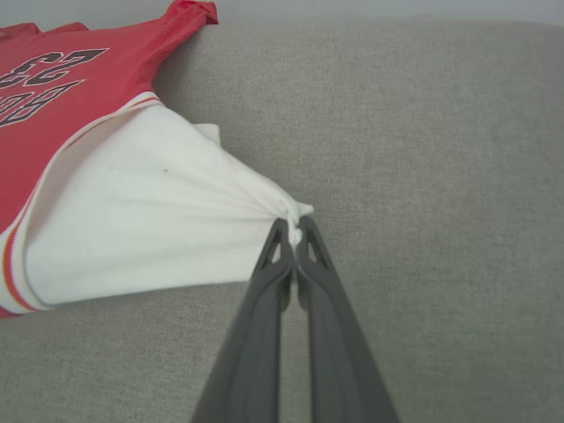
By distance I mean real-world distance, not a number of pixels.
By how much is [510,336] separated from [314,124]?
183 mm

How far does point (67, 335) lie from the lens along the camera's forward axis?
0.17 meters

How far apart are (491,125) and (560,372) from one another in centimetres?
16.4

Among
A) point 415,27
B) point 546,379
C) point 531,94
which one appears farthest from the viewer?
point 415,27

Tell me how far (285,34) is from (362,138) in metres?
0.15

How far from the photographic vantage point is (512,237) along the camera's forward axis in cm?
17.1

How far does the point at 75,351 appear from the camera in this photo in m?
0.17

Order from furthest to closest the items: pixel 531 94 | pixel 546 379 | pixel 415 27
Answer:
pixel 415 27 > pixel 531 94 > pixel 546 379

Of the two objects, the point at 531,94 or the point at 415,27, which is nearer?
the point at 531,94

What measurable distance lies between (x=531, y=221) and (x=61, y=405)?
12.09 inches

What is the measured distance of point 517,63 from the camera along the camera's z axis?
231 mm

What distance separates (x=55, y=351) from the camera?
6.80 inches

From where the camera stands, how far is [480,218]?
17.7 centimetres

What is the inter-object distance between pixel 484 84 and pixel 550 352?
0.644 feet

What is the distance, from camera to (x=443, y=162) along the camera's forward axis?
195mm

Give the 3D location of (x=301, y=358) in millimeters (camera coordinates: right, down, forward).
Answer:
(11, 81, 158)

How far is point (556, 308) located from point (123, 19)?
0.64 meters

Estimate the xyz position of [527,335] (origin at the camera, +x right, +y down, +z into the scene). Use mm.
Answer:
(137, 70, 151)

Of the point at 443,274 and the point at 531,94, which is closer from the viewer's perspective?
the point at 443,274

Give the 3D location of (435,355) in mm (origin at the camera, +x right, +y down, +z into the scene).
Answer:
(84, 79, 153)

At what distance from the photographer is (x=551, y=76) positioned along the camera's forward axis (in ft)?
0.73

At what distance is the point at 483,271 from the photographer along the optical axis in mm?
166
